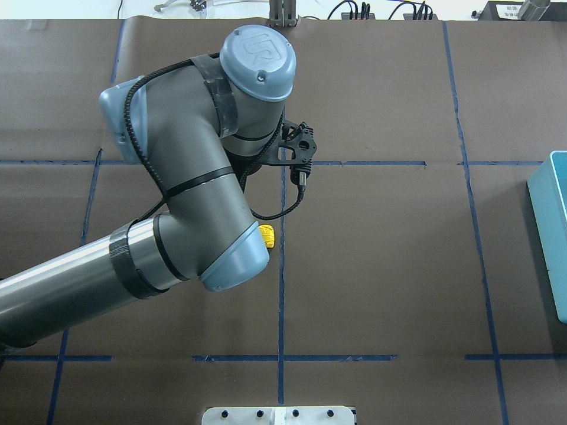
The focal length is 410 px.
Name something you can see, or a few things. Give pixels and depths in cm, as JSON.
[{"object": "black cables on power strip", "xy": [426, 13], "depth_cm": 113.0}]
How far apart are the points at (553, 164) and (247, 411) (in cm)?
73.2
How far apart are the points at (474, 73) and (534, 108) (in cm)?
15.7
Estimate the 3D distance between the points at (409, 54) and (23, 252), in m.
0.960
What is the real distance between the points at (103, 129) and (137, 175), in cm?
14.7
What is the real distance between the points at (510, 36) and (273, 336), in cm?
92.1
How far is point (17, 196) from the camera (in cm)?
86.0
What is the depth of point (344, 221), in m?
0.853
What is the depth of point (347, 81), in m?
0.978
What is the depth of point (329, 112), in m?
0.942
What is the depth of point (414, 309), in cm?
79.1
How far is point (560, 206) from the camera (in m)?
0.766
